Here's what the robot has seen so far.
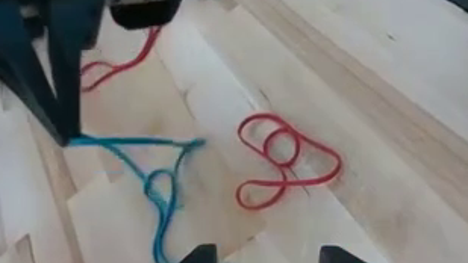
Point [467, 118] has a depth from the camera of 28.4 cm.
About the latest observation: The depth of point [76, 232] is 38.4 cm.
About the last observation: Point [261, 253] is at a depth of 29.7 cm.
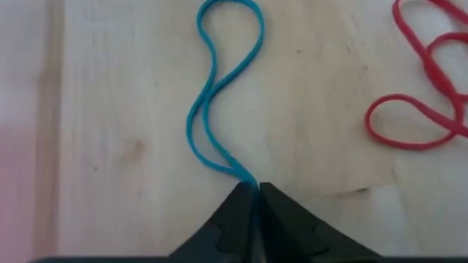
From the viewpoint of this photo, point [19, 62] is 12.0 cm away.
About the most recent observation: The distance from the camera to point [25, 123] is 11.1 cm.
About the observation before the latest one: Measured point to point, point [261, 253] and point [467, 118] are 14.3 cm apart.
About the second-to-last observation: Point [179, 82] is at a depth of 42.5 cm.
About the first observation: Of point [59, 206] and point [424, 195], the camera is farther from point [59, 206].
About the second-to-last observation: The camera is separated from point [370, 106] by 31.9 cm.
